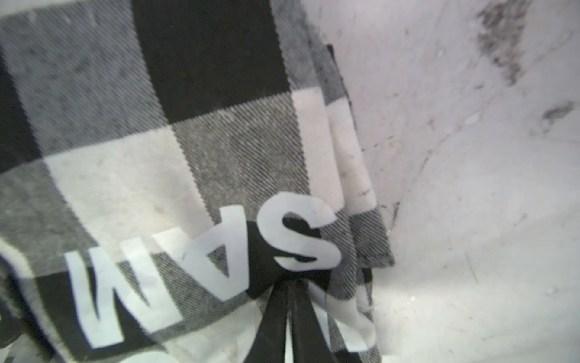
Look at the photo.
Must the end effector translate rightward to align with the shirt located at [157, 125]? Nope.
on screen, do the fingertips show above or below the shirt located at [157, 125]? Below.
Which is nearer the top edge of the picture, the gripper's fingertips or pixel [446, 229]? Pixel [446, 229].
